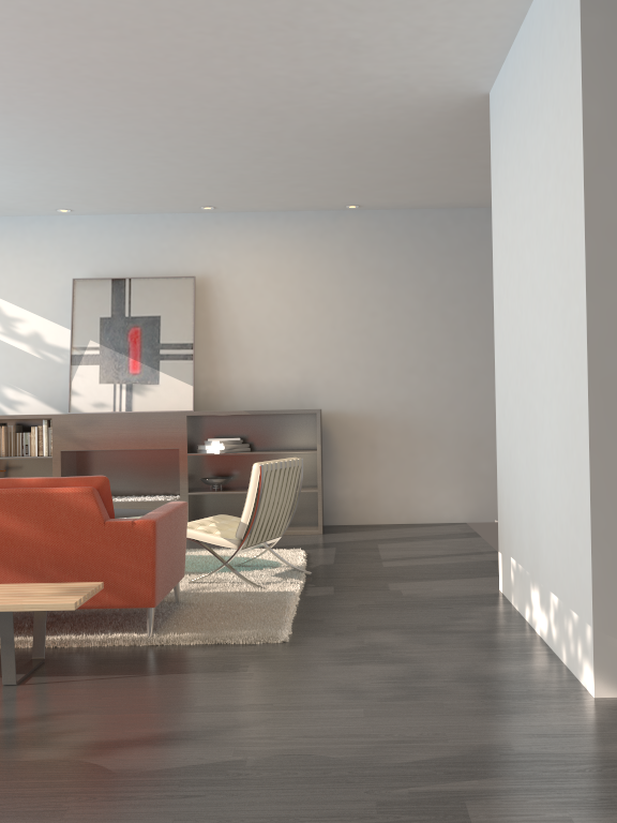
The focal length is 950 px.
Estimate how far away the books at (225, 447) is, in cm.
901.6
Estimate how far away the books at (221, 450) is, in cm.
901.5
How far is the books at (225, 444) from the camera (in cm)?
901.6
